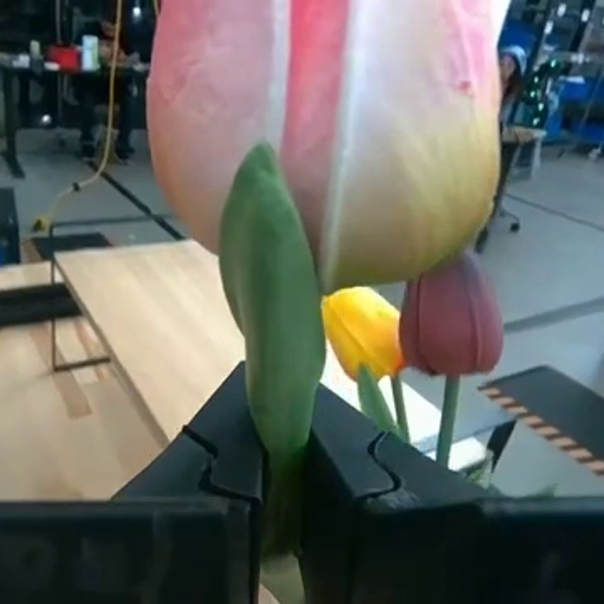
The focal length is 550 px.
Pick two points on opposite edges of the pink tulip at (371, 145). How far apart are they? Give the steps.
True size ≈ 5.3 cm
Opposite edges: (151, 145), (497, 145)
Size in the image = 497 − 151 = 346 px
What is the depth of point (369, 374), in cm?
21.4
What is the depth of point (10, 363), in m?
0.642
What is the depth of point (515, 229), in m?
3.931
